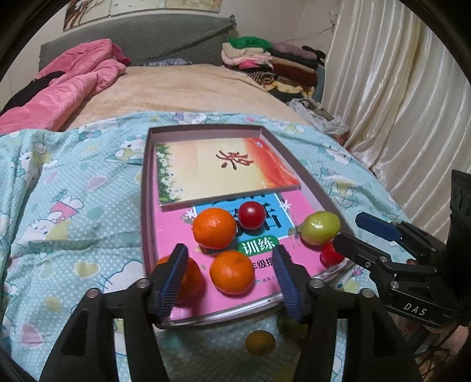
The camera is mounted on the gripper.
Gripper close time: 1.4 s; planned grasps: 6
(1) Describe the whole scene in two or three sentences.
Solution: A grey-rimmed tray with a pink patterned inside sits on a bed covered by a pale blue and white quilt, holding several round orange, red and green items that look like fruit. Black gripper fingers reach in from the bottom, and a black device with cables is on the right. Behind the tray are a pink blanket, a grey cushion or headboard, a stack of folded cloths and a light curtain.
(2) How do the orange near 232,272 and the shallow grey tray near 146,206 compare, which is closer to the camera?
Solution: The orange is nearer.
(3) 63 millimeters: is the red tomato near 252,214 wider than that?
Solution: Nope
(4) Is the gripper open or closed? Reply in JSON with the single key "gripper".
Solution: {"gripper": "open"}
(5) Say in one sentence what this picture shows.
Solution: A black gripper reaches over a tray of round, fruit-like items resting on a bed.
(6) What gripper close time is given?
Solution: The gripper close time is 1.4 s.
